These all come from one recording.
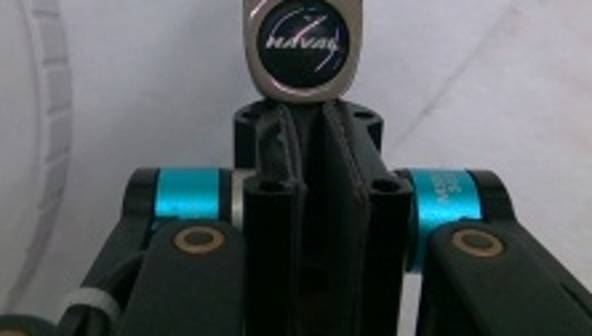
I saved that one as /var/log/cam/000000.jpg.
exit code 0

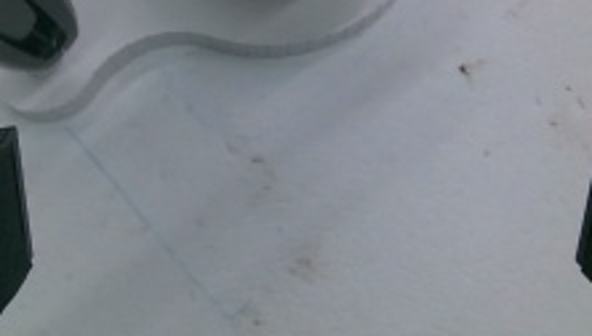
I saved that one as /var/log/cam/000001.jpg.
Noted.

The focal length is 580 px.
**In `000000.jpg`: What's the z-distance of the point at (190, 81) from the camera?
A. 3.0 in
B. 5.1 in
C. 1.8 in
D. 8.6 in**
B

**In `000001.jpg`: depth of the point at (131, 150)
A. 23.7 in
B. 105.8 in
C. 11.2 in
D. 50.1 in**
C

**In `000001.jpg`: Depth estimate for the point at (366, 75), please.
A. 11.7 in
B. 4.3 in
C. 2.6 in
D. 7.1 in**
A

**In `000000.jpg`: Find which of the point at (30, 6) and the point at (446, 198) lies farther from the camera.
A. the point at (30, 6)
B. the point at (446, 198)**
A

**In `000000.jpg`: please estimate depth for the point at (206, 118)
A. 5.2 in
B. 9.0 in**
A

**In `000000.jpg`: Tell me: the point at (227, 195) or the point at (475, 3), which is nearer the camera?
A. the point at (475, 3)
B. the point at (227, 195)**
B

